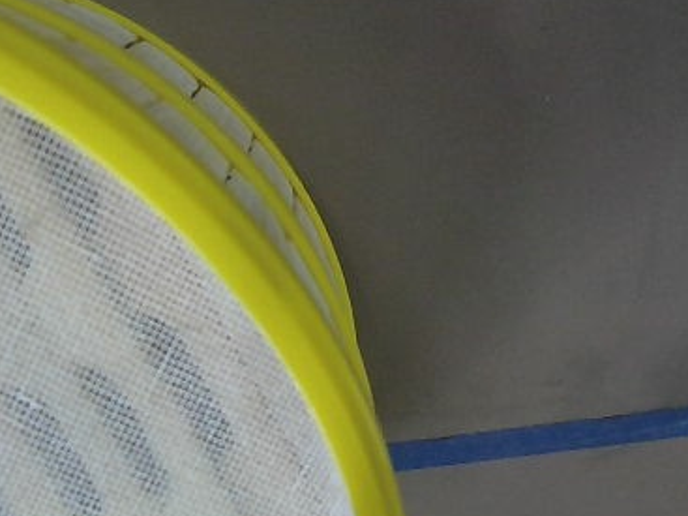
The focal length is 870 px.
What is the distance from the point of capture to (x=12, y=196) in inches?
5.79

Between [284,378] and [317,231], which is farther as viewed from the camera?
[317,231]

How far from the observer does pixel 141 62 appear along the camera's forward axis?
5.58 inches

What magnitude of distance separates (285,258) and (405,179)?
0.388 ft

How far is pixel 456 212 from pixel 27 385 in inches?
5.11

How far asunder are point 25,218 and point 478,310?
0.142m

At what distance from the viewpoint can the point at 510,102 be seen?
237 mm

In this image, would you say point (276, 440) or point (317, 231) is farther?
point (317, 231)

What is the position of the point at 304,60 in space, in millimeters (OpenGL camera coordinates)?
(-10, 52, -230)

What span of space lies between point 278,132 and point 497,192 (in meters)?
0.063

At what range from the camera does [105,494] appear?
0.163 m

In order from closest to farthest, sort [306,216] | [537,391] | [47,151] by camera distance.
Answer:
[47,151]
[306,216]
[537,391]

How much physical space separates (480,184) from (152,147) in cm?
14.0

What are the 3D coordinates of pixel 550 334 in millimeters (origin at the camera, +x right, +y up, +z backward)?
(61, -23, -256)

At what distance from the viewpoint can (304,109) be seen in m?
0.233

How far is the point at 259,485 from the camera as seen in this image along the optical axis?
15.8cm

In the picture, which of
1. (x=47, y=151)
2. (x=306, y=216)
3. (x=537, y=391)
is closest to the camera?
(x=47, y=151)

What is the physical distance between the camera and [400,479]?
0.266m

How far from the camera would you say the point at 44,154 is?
0.144 m

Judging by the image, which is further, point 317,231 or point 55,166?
point 317,231

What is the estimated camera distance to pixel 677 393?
26.4 centimetres

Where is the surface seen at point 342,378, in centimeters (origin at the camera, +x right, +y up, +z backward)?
(0.0, -1.8, -12.6)

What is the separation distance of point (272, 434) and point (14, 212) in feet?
0.194
